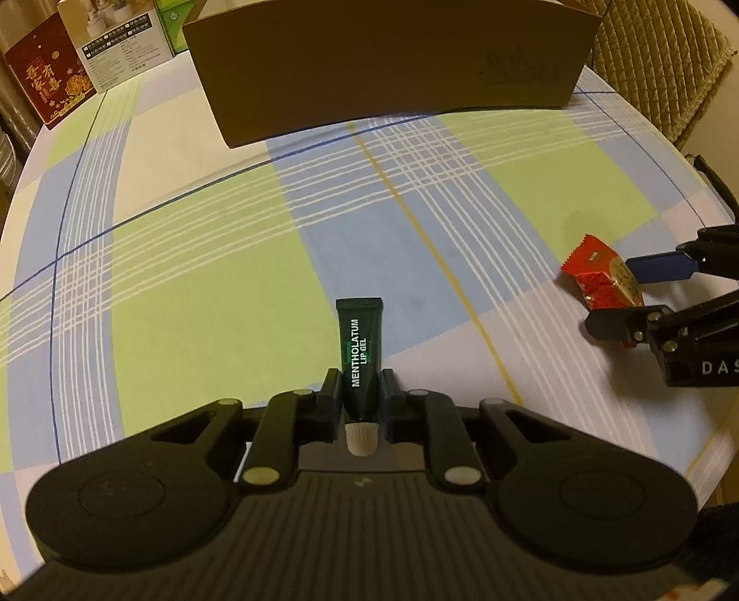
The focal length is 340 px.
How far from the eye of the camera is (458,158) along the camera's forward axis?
25.0 cm

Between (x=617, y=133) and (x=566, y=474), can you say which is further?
(x=617, y=133)

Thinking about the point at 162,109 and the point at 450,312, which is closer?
the point at 450,312

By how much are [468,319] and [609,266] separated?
9.6 centimetres

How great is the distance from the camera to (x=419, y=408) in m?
0.10

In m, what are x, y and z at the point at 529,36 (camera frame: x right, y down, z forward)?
(0.138, -0.217, 0.202)

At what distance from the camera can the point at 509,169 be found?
245 millimetres

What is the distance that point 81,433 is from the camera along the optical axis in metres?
0.16

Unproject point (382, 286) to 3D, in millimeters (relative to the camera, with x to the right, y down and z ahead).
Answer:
(11, -5, 204)

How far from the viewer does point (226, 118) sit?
23.0 cm

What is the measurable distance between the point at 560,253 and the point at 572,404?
0.10 metres

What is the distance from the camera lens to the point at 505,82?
0.25 metres

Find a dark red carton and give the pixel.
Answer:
(45, 84)

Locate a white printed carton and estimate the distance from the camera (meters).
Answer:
(123,52), 0.306 meters

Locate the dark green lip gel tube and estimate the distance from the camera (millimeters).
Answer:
[361, 354], 132 millimeters

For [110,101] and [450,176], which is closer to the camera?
[450,176]

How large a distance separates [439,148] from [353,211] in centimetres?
9.6

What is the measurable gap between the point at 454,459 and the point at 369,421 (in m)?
0.07

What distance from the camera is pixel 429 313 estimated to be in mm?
196

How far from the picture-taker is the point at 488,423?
84mm
